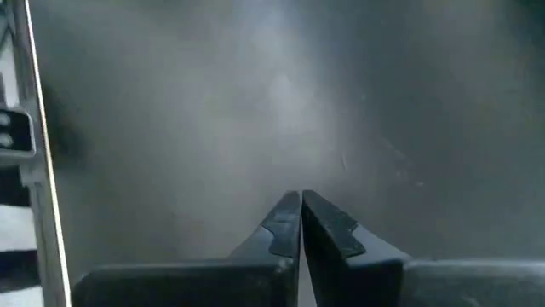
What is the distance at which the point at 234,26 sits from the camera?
0.243 m

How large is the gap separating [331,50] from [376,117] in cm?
6.6

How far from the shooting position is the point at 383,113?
0.212 metres

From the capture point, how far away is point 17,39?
28.0 centimetres

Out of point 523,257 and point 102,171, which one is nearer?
point 523,257

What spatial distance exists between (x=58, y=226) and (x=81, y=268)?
0.044 m

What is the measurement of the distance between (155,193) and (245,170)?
0.082 m

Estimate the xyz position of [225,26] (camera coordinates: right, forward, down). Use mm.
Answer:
(-47, 244, -113)

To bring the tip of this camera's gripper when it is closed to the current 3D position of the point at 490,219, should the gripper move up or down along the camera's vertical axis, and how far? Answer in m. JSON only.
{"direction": "down", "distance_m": 0.027}

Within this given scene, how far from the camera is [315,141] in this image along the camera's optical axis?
21.7cm

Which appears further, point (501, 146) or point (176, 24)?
point (176, 24)

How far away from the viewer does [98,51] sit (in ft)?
0.869

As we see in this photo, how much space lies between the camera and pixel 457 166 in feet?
0.650

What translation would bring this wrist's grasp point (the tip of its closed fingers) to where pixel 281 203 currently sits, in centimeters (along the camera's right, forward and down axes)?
(-0.9, -1.8, -0.2)

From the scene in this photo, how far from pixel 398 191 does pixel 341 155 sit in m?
0.049

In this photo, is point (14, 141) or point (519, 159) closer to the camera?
point (519, 159)

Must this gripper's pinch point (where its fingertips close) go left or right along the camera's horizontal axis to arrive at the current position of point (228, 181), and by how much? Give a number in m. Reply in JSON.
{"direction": "left", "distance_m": 0.050}

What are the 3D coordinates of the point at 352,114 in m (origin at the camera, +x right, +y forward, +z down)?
(0.059, 0.215, -0.030)

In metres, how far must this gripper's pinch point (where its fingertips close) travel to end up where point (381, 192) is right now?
0.116

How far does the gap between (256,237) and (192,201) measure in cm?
17.4

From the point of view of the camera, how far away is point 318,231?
0.251ft

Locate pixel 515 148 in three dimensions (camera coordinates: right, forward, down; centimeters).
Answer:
(16.8, 19.4, -0.3)

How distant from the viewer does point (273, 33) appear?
235 mm

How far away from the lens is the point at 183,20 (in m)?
0.253

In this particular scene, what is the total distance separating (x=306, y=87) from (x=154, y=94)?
136 mm
